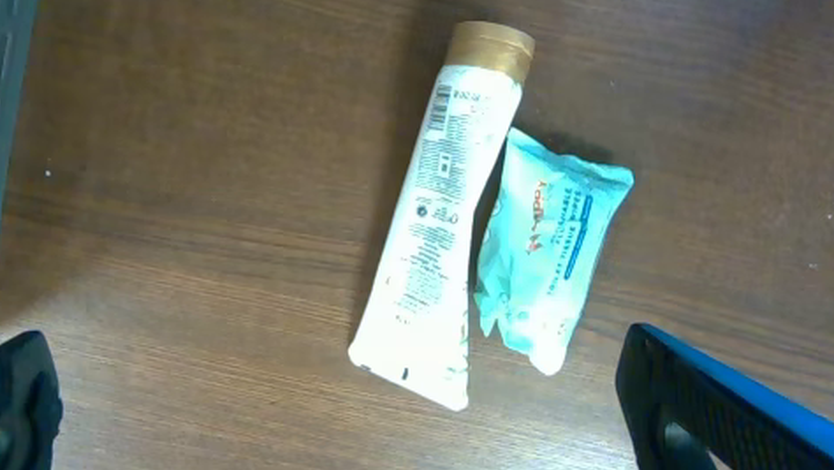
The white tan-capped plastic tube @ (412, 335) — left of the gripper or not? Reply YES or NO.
NO

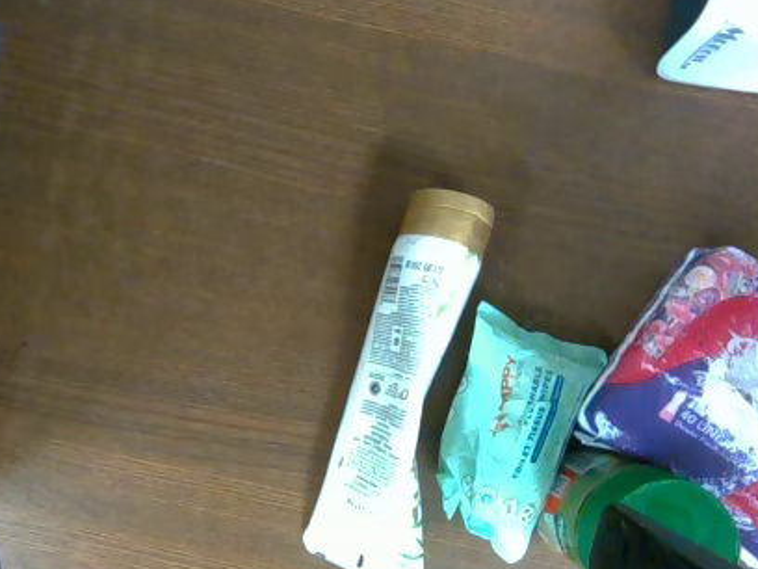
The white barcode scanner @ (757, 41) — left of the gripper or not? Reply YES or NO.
NO

